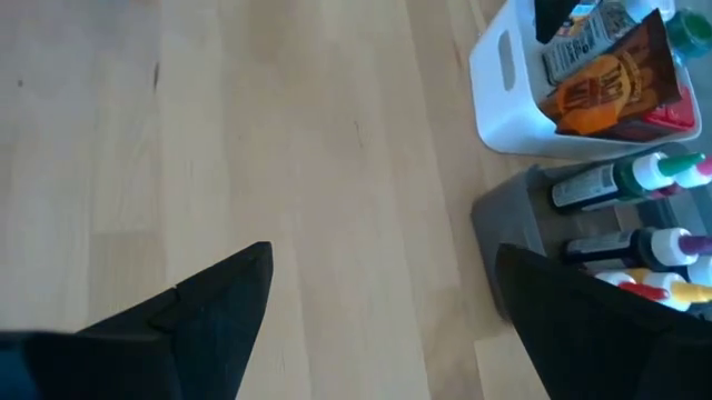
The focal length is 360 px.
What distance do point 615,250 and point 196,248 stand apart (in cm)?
33.8

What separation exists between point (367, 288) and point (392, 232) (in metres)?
0.052

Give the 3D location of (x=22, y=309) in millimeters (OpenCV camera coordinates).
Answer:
(-211, 72, 229)

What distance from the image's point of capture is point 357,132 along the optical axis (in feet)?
1.071

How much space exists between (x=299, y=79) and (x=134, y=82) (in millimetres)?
132

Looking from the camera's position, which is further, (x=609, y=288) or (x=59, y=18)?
(x=59, y=18)

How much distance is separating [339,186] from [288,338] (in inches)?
5.01

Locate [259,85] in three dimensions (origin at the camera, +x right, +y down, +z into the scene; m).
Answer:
(-0.081, -0.097, 0.311)

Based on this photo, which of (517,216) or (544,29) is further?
(544,29)

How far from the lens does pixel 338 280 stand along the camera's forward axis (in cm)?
29.0

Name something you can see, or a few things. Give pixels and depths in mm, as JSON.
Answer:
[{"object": "white bin", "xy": [523, 106], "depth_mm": 295}]

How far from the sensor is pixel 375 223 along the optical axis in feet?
1.017

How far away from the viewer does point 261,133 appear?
0.301 m

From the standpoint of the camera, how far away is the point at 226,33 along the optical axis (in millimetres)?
314

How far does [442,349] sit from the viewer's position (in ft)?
0.982

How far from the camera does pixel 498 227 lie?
0.985 ft

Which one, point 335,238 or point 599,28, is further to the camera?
point 599,28

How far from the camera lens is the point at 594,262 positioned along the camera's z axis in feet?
1.045
